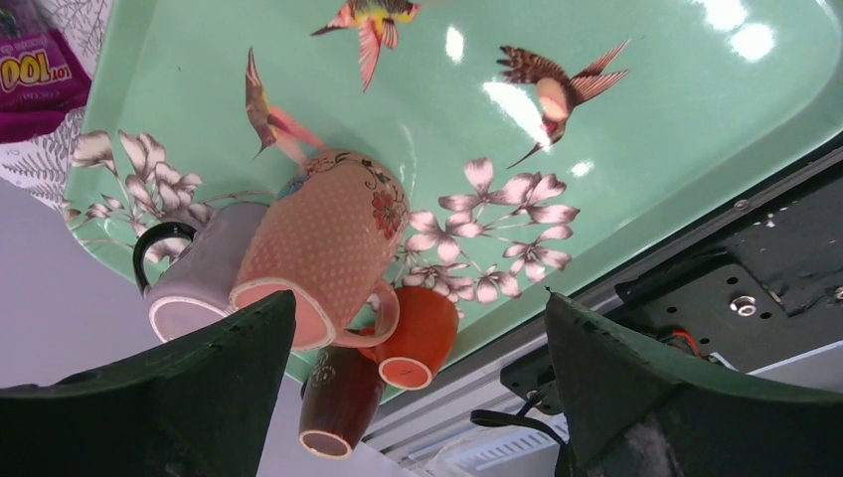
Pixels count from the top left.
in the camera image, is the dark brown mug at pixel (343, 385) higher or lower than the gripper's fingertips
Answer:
lower
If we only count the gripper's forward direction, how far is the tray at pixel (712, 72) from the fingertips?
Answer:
around 113 mm
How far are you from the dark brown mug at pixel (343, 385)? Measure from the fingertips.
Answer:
around 214 mm
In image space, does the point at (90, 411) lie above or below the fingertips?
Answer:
below
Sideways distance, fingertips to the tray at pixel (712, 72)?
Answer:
right by 141 mm
